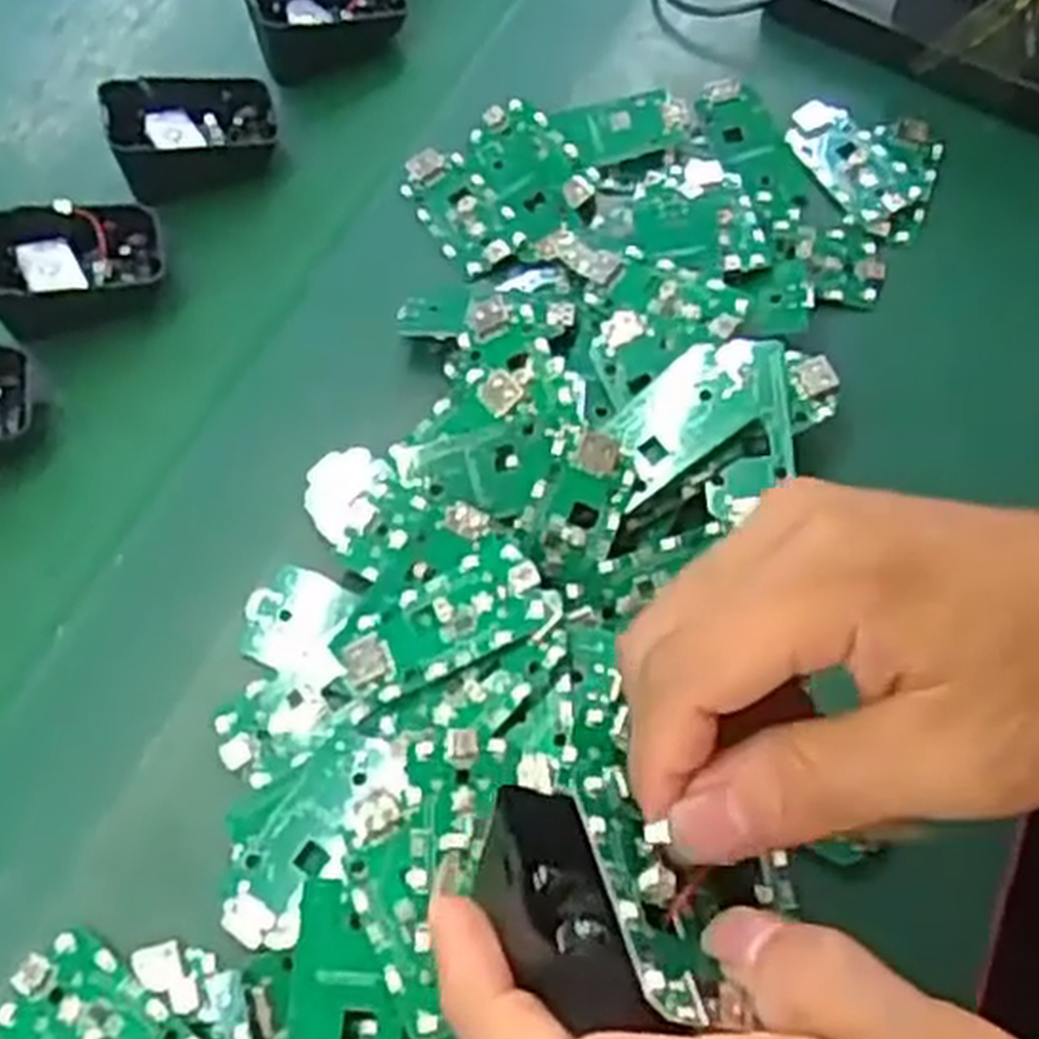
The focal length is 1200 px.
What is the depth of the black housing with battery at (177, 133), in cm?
50.2
